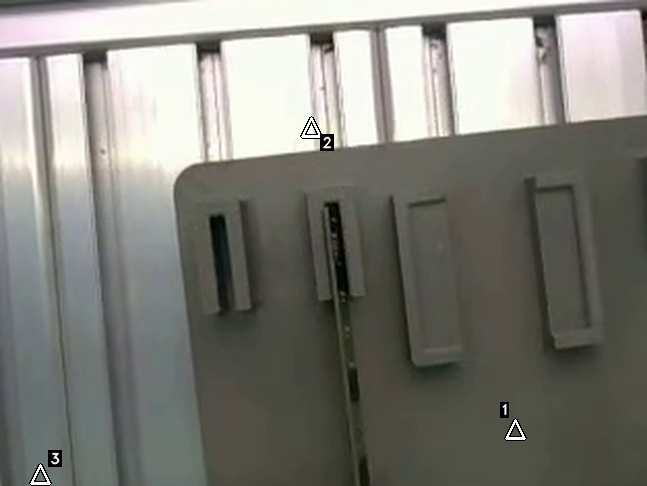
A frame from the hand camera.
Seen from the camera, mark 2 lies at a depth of 28.6 centimeters.
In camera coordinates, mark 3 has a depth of 28.5 centimeters.
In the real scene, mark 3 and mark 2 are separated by 15.2 centimeters, point to point.
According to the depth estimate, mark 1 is 27.8 centimeters from the camera.
